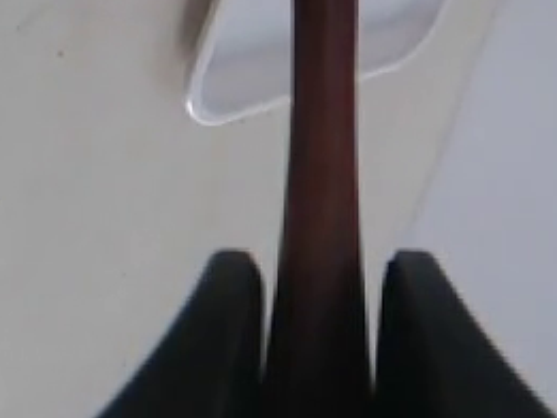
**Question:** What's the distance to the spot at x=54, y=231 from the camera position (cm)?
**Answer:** 37.7 cm

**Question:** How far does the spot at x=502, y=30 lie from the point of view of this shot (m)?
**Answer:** 0.608 m

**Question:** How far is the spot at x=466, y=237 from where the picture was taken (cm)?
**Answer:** 69.6 cm

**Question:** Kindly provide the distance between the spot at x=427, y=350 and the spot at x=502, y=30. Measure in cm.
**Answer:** 54.0 cm

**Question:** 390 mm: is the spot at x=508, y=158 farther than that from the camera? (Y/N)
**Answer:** Y

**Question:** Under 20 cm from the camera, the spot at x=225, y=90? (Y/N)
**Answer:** N

